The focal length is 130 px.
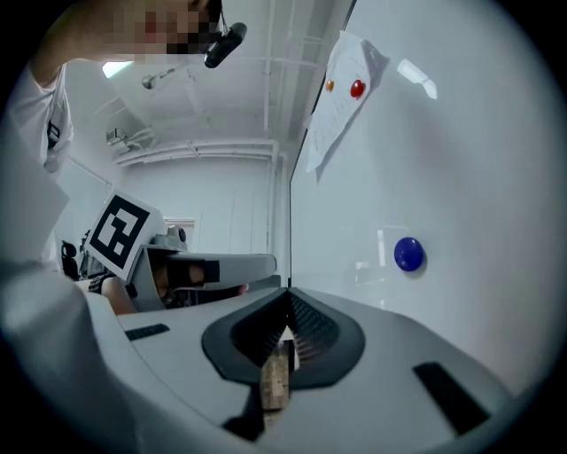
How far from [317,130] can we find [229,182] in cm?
186.1

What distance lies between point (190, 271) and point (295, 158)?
2352mm

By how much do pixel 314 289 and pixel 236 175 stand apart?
2.02 meters

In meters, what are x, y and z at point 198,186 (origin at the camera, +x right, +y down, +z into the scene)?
(-1.334, -0.598, 1.793)

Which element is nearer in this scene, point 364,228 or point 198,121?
point 364,228

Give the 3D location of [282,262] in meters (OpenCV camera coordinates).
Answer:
(-0.053, 0.464, 1.680)

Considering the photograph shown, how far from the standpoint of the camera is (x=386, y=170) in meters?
0.12

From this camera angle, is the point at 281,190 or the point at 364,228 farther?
the point at 281,190

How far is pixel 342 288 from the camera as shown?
0.20m

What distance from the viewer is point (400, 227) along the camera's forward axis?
0.10 meters

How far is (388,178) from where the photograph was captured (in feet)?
0.38

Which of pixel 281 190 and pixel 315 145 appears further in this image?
pixel 281 190

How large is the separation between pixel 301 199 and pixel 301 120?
222.9 cm

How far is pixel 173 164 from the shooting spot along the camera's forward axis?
1819 mm

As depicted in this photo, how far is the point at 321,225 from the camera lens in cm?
30.5

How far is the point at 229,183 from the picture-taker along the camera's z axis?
185.6 centimetres

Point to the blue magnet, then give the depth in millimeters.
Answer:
(408,255), 86 millimeters

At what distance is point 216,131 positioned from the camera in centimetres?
197.9
